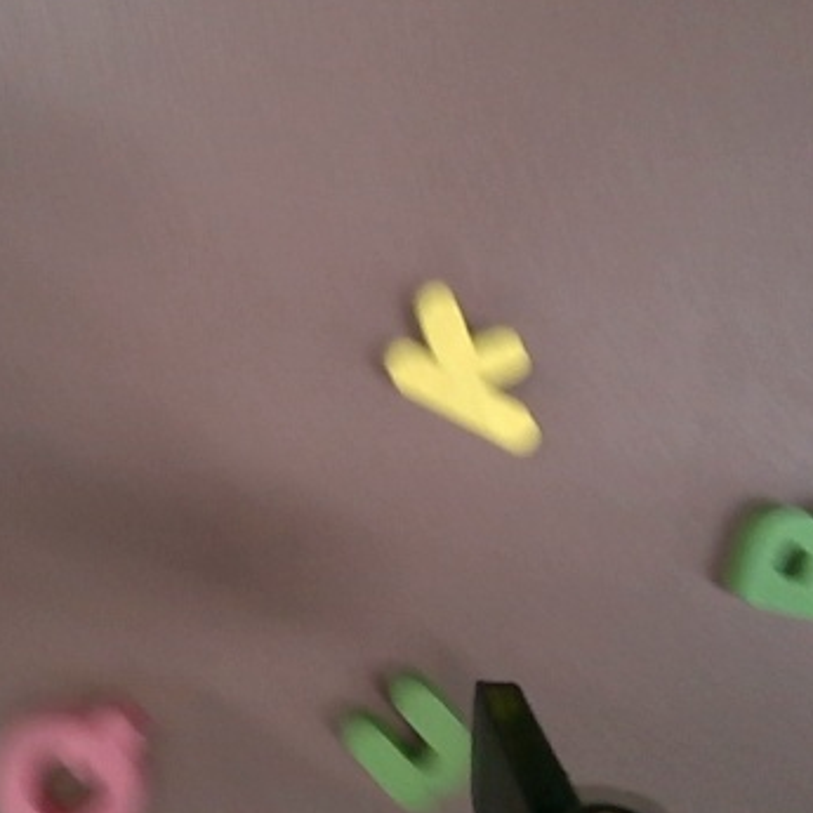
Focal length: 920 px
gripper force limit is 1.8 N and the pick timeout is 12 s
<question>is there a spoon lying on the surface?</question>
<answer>no, there isn't</answer>
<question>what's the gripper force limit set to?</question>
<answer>1.8 N</answer>
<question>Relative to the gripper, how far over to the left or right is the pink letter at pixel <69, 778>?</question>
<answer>Should be 4.0 cm to the left.</answer>
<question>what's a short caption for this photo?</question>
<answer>colorful toy letters scattered on a plain surface</answer>
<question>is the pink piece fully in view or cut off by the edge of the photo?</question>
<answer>cut off by the edge</answer>
